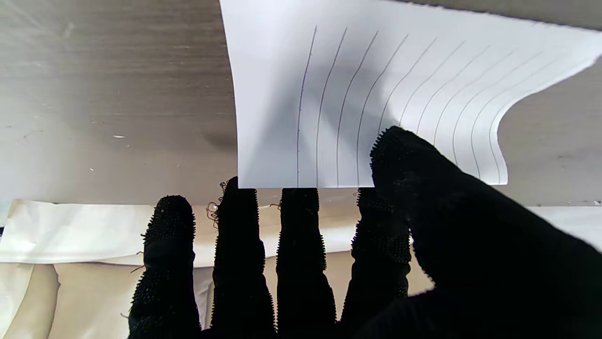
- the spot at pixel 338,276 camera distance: 0.573 meters
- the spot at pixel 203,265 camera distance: 0.560 meters
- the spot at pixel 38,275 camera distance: 0.577 meters
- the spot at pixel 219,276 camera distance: 0.094 meters
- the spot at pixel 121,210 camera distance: 0.562 meters
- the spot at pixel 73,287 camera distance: 0.561 meters
